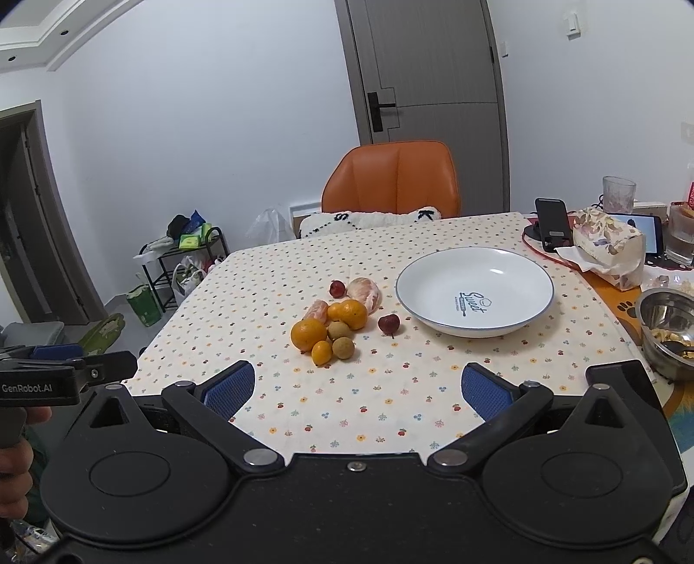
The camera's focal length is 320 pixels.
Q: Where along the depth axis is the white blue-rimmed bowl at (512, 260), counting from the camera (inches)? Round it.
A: 17 inches.
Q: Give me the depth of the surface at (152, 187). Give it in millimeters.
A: 1888 millimeters.
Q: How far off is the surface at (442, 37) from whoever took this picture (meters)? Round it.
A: 1.39 meters.
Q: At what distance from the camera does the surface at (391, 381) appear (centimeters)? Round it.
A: 33 centimeters.
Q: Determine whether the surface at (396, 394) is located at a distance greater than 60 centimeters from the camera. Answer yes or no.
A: No.
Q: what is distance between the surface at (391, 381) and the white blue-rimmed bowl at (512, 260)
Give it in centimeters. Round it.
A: 26 centimeters.
